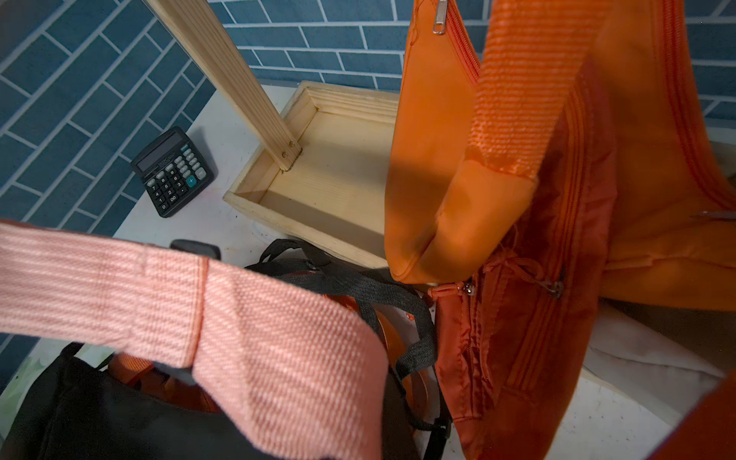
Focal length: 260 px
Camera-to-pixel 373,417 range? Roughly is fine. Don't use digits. Six centimetres.
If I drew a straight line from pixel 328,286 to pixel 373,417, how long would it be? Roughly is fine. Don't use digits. Twenty-four centimetres.
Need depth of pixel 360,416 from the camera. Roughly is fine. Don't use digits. Six centimetres.
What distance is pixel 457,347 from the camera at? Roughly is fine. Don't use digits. Twenty-two centimetres.
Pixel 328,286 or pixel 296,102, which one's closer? Pixel 328,286.
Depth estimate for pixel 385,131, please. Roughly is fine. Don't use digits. Forty-two centimetres.
